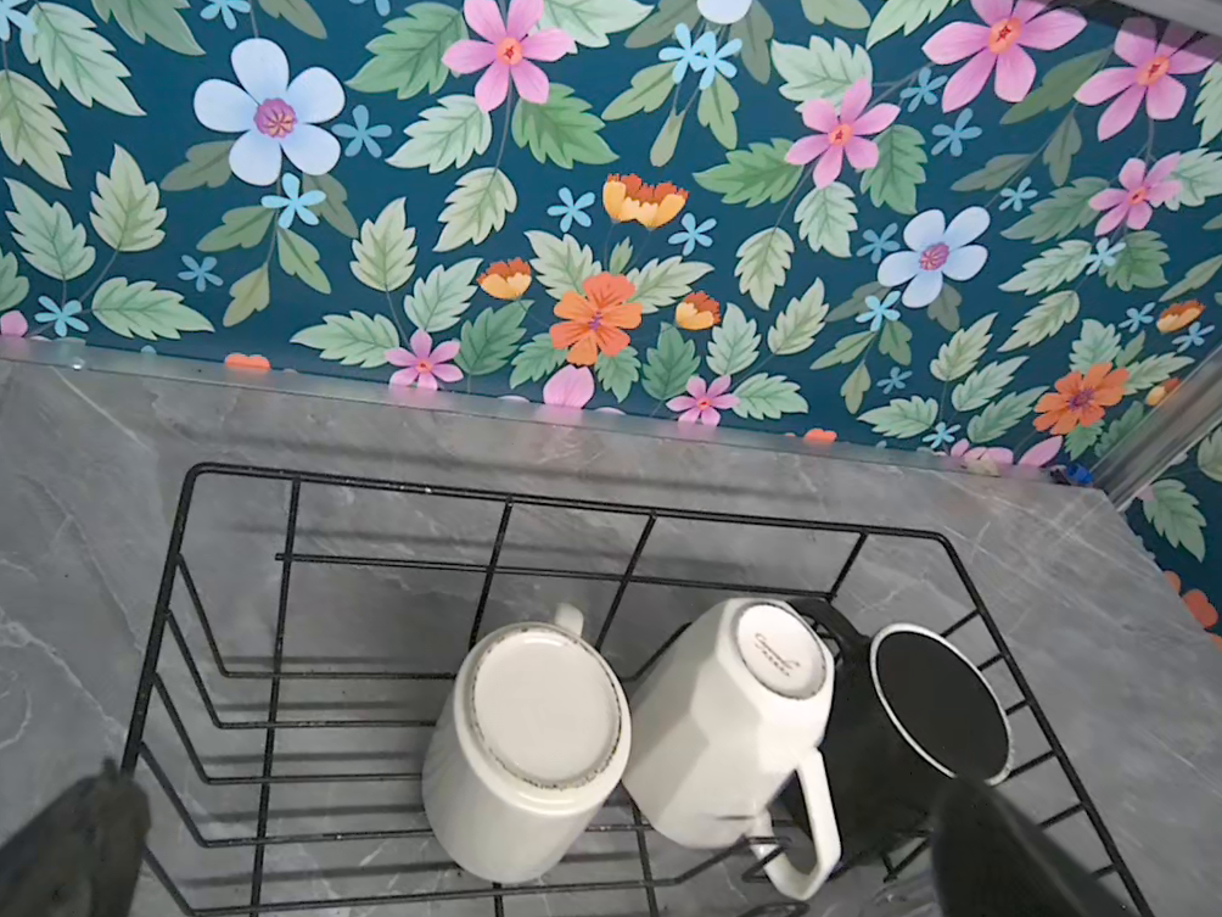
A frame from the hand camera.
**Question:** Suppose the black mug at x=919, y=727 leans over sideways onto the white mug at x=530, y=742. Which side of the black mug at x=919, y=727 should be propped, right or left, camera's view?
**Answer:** Left.

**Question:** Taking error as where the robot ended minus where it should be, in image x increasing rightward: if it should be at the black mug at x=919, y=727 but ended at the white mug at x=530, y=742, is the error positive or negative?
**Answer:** Negative.

